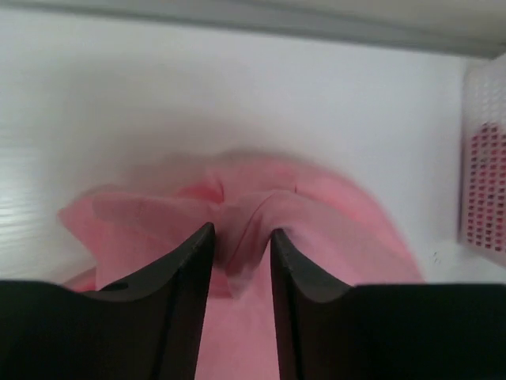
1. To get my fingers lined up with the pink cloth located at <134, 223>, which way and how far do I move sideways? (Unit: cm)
left 7.2 cm
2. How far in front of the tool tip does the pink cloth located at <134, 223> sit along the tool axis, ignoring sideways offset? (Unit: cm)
~3.2 cm
